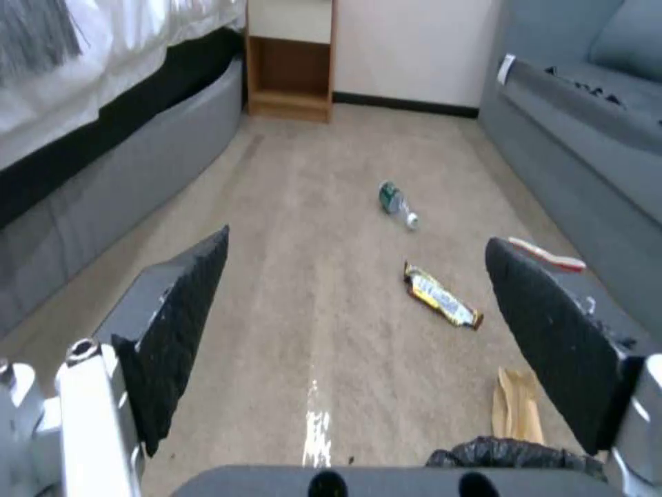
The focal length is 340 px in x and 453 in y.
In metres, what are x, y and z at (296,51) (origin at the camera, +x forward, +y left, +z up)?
(1.762, 0.190, 0.771)

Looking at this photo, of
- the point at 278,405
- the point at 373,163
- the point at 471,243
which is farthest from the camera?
the point at 373,163

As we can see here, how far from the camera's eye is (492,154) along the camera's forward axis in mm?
1526

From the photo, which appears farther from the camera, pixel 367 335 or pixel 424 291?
pixel 424 291

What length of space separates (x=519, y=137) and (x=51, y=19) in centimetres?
146.2

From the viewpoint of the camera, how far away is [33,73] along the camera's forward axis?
1.559 feet

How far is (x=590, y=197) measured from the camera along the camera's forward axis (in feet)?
3.10

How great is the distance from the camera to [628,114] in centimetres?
85.0

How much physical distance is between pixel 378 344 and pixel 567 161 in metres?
0.81

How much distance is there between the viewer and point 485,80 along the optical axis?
70.80 inches

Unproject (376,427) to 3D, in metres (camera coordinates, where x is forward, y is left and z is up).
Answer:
(0.562, -0.074, -0.225)

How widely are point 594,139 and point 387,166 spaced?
2.132 feet

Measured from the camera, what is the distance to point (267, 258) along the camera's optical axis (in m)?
0.86

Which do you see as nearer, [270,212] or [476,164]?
[270,212]

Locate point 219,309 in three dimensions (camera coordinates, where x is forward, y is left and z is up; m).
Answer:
(0.722, 0.242, -0.099)

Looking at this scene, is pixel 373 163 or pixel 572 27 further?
pixel 572 27

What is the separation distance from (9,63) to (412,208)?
0.96 m

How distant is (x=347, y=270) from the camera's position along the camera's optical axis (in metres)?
0.85

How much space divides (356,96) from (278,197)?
101.3 centimetres

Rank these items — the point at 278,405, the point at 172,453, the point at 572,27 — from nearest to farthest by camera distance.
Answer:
the point at 172,453
the point at 278,405
the point at 572,27

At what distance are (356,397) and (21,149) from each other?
608mm

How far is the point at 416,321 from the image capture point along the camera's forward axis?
0.74 m

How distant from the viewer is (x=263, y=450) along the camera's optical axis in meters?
0.52
